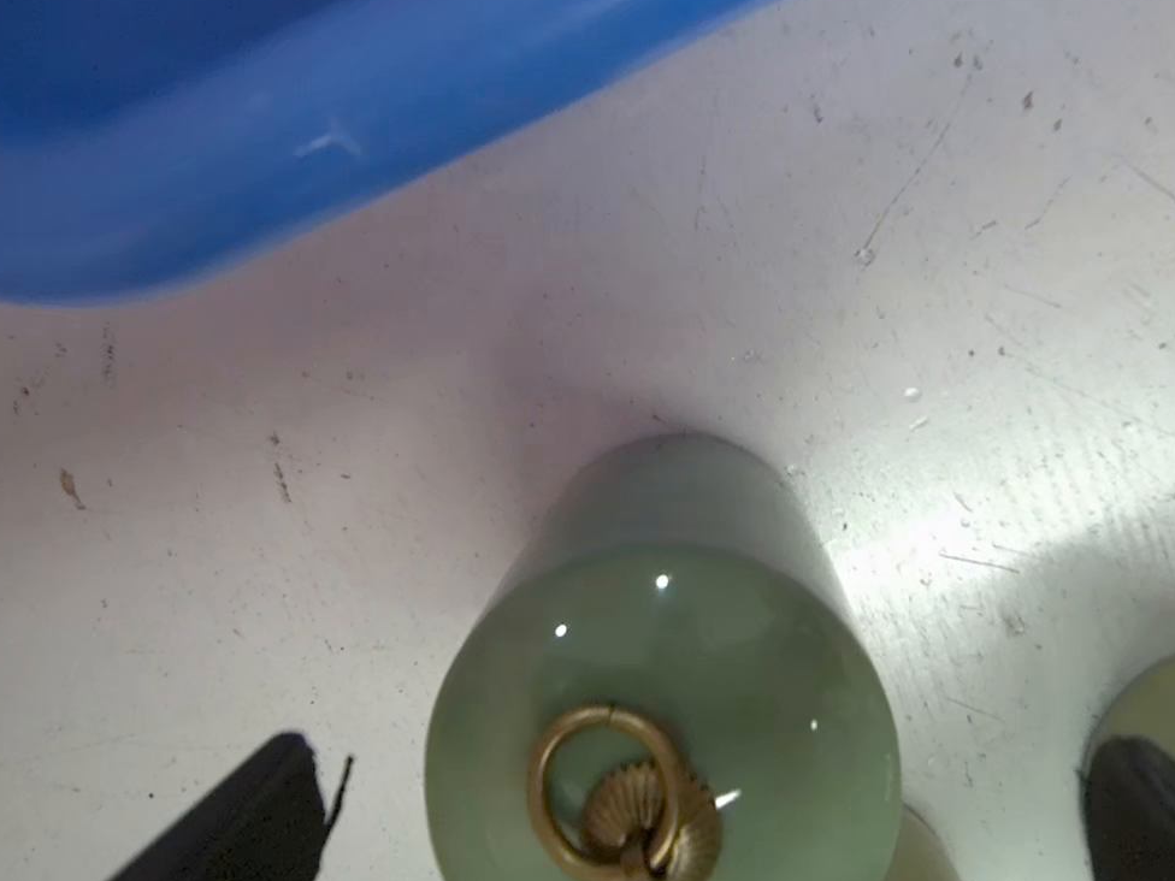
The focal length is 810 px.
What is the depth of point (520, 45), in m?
0.083
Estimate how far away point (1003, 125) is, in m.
0.205
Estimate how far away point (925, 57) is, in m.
0.204
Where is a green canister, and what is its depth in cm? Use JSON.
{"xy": [661, 746], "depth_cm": 11.9}
